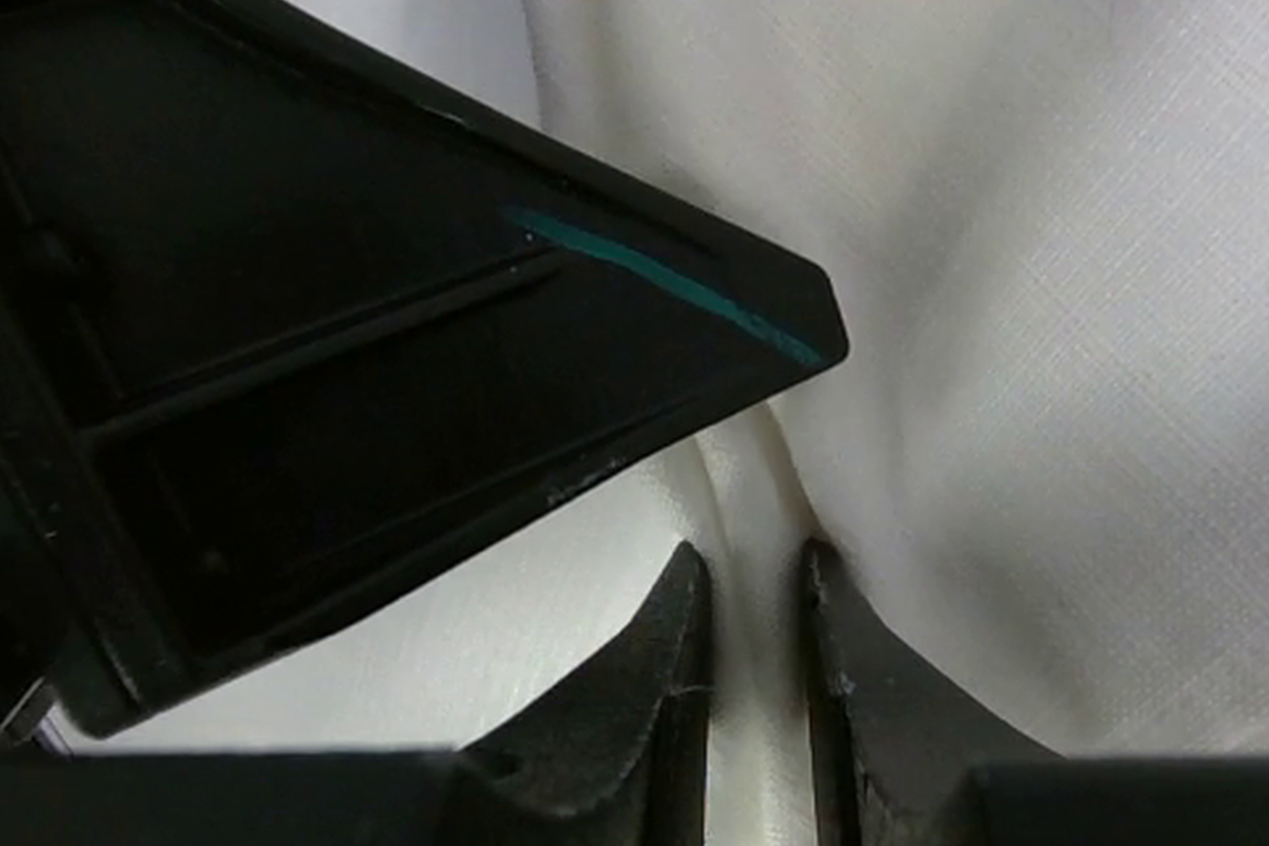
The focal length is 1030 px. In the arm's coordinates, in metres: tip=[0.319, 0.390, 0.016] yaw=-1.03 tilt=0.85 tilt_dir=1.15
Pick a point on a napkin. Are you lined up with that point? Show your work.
Napkin: pixel (1199, 190)
Spot straight below the gripper: (759, 571)
Offset right in the picture ~ 0.056 m
Offset up in the picture ~ 0.053 m
Picture right, in the arm's axes = (cos(yaw), sin(yaw)) = (cos(-1.03), sin(-1.03)) = (0.515, -0.857)
Picture up, in the arm's axes = (-sin(yaw), cos(yaw)) = (0.857, 0.515)
Move = offset right * picture right + offset up * picture up = 0.056 * (0.515, -0.857) + 0.053 * (0.857, 0.515) = (0.074, -0.021) m
New position = tip + move = (0.319, 0.390) + (0.074, -0.021) = (0.393, 0.369) m
Length of the move = sqrt(0.074**2 + (-0.021)**2) = 0.077 m
Lined up (within 0.02 m)? 0.077 >= 0.02, so no
